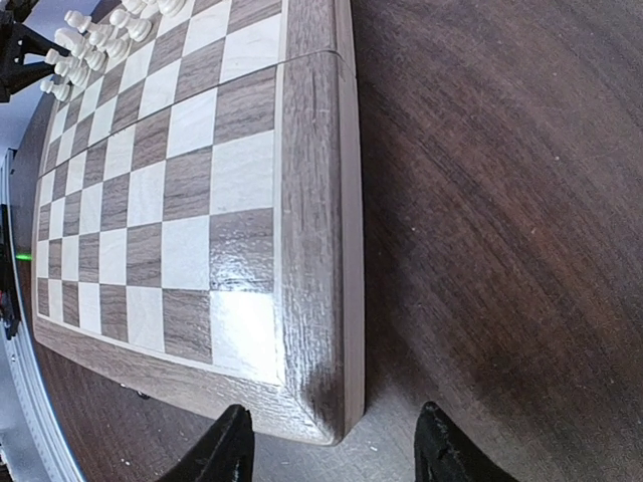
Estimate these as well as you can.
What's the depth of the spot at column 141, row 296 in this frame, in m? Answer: ~0.145m.
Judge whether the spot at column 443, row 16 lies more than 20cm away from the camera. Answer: No.
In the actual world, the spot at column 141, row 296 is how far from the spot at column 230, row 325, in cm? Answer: ~5.8cm.
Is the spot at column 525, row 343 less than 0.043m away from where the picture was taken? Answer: No.
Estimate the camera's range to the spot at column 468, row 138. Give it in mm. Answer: ~116mm.
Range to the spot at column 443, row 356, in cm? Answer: ~11.4cm.
